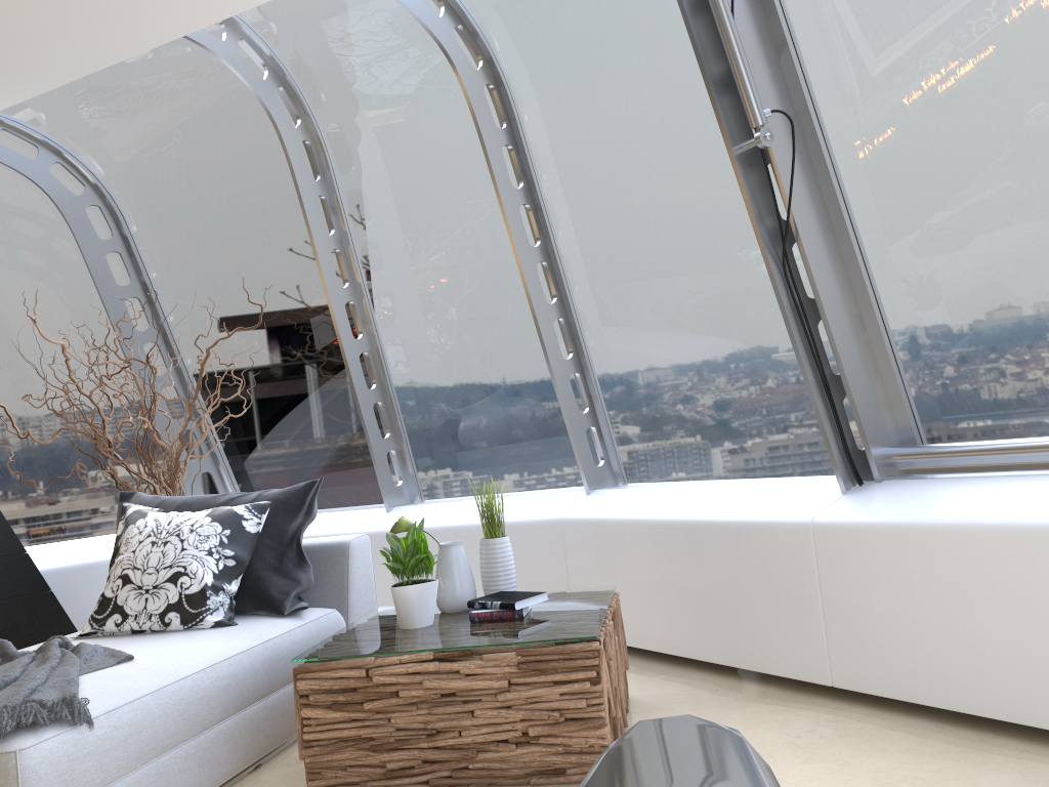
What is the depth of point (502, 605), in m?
3.131
